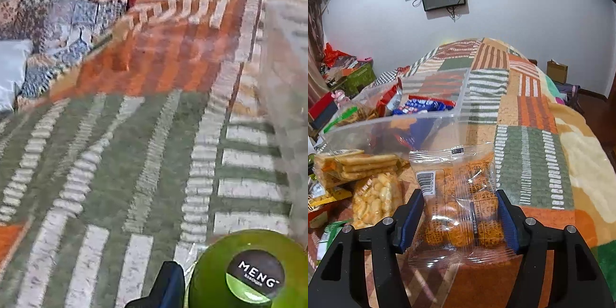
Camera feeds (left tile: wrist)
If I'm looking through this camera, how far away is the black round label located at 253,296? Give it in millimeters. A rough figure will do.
From where the picture was taken, the black round label located at 253,296 is about 81 millimeters away.

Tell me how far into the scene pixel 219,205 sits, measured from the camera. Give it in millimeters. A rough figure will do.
In camera coordinates, pixel 219,205 has a depth of 188 millimeters.

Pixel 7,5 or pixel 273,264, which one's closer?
Of pixel 273,264 and pixel 7,5, the shallower in depth is pixel 273,264.

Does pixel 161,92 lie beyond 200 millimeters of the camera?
yep

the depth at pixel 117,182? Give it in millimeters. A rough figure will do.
Pixel 117,182 sits 198 millimeters from the camera.

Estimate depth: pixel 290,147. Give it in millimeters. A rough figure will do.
Measured from the camera, pixel 290,147 is 180 millimeters away.

